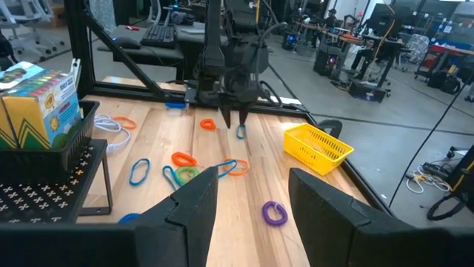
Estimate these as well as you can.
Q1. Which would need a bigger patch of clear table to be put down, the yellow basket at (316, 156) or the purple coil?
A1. the yellow basket

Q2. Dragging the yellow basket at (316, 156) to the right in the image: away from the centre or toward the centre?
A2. away from the centre

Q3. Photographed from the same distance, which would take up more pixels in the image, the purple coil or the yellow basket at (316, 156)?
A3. the yellow basket

